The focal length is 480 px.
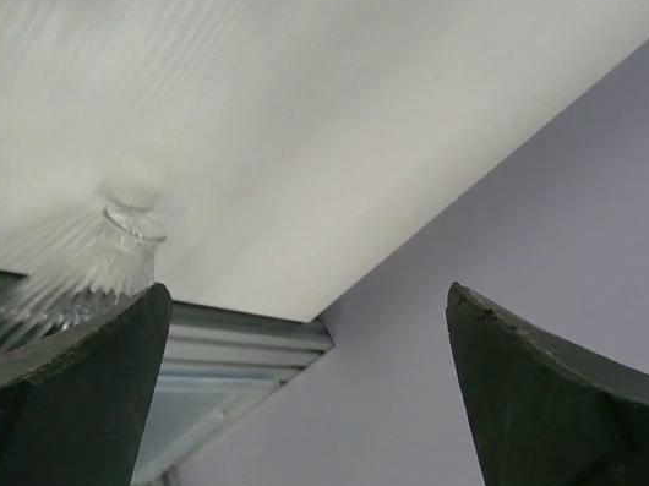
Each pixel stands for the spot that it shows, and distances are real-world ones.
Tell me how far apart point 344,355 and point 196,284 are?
0.202m

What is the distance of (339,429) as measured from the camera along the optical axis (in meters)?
0.460

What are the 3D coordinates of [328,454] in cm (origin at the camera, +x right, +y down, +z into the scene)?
(0.4, 20.2, 46.2)

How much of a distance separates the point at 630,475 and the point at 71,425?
0.300 feet

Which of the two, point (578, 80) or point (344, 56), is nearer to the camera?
point (344, 56)

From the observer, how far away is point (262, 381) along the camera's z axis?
0.477 meters

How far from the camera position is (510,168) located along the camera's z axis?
1.285ft

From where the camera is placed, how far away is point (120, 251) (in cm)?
26.7

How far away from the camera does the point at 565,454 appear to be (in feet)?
0.268

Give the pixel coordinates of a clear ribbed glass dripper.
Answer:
(53, 294)

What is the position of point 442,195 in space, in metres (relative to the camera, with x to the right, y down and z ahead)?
(0.088, -0.036, 0.359)

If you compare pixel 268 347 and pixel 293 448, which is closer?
pixel 268 347

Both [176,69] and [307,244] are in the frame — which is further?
[307,244]

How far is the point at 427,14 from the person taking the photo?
22.7 cm

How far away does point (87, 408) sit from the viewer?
0.310 feet

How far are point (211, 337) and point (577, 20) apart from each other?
1.078 ft

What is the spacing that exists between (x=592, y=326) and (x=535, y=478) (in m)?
0.289

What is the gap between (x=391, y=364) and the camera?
437 mm
